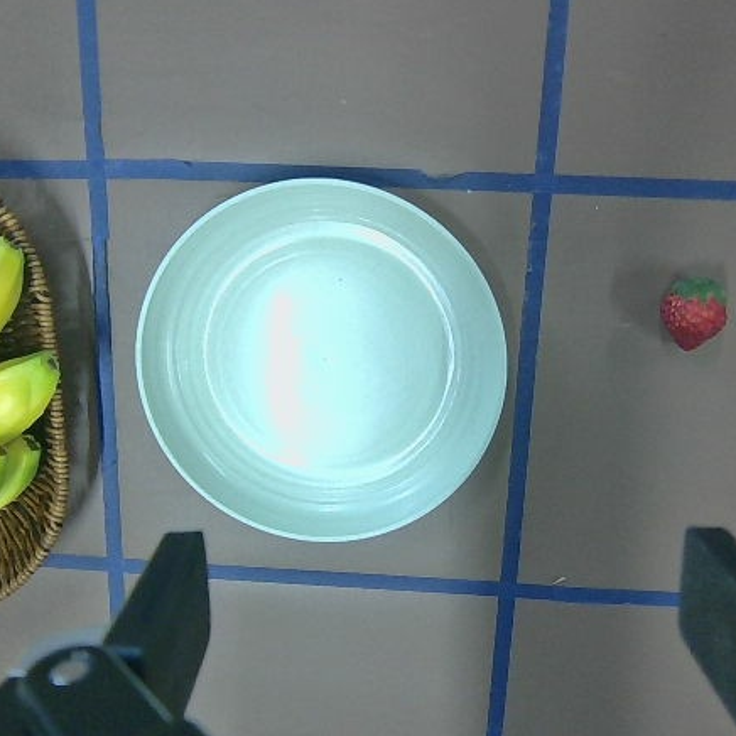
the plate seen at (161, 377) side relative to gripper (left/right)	Left
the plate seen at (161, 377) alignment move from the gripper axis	139 millimeters to the left / 29 millimeters down
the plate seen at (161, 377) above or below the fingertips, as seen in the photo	Above
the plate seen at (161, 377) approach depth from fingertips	265 millimeters
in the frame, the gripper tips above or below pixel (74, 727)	Above
